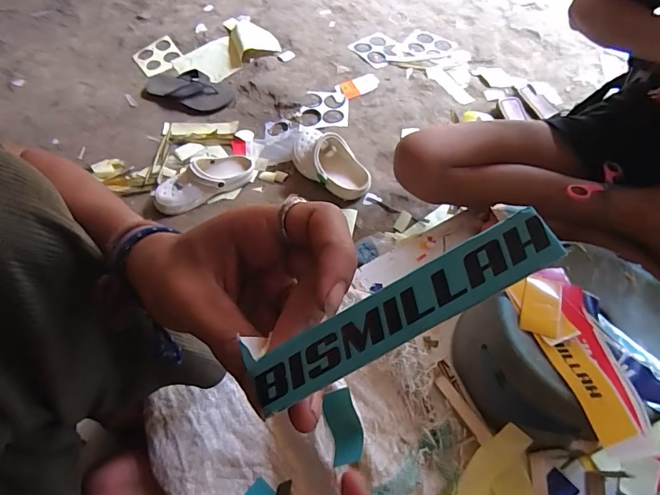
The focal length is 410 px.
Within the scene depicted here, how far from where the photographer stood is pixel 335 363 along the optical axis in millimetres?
142

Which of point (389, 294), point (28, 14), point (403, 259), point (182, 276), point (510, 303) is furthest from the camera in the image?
point (28, 14)

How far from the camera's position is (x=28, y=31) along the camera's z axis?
4.354 ft

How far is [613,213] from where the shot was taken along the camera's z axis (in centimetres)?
67.1

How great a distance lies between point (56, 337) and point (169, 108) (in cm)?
104.0

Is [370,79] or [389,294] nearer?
[389,294]

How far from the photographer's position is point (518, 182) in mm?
712

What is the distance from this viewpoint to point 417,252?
29.13 inches

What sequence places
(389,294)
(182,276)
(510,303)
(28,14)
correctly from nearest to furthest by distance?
(389,294), (182,276), (510,303), (28,14)

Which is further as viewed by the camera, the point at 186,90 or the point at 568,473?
the point at 186,90

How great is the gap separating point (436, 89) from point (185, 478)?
1.07 m

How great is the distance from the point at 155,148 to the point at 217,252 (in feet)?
3.40

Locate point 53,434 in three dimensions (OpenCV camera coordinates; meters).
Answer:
(-0.223, 0.151, 0.335)

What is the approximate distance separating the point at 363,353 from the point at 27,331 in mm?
210

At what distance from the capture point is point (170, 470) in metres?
0.46

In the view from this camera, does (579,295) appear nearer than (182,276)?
No

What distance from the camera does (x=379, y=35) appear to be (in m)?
1.28

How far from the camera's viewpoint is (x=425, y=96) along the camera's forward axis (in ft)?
3.71

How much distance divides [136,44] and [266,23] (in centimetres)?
41.3

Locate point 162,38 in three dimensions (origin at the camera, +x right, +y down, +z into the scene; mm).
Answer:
(-521, -650, 1291)

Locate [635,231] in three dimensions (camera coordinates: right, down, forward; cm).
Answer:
(48.3, -2.5, 65.6)

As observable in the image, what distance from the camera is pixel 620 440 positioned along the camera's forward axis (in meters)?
0.42

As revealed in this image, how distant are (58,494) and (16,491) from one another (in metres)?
0.07
